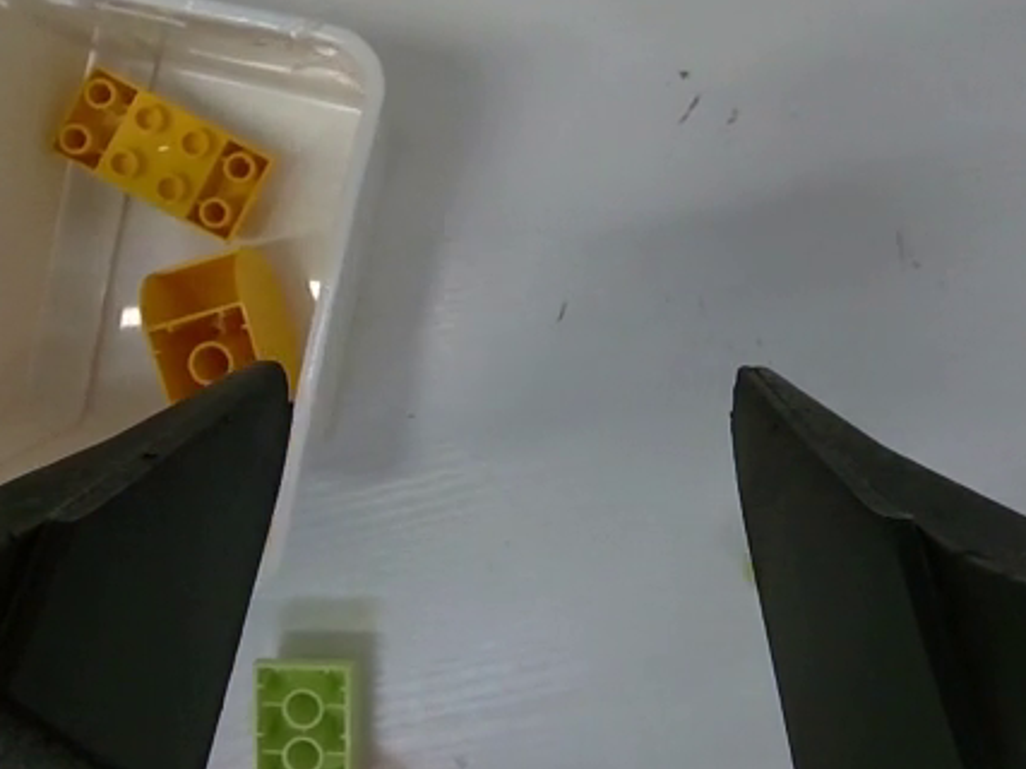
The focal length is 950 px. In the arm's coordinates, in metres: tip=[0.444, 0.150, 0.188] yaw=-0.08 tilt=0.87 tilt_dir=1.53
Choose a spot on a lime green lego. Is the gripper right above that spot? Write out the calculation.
Lime green lego: at (306, 700)
Where the gripper would land: (551, 321)
Gap right in the image ~ -0.079 m
Gap up in the image ~ -0.123 m
Image right, in the arm's axes = (cos(yaw), sin(yaw)) = (cos(-0.08), sin(-0.08)) = (0.997, -0.080)
Image up, in the arm's axes = (-sin(yaw), cos(yaw)) = (0.080, 0.997)
Move = gap right * image right + gap up * image up = -0.079 * (0.997, -0.080) + (-0.123) * (0.080, 0.997) = (-0.089, -0.116) m
Target = tip + move = (0.444, 0.150) + (-0.089, -0.116) = (0.355, 0.034) m
Length of the move = sqrt((-0.089)**2 + (-0.116)**2) = 0.146 m
Lined up (within 0.02 m)? 0.146 >= 0.02, so no
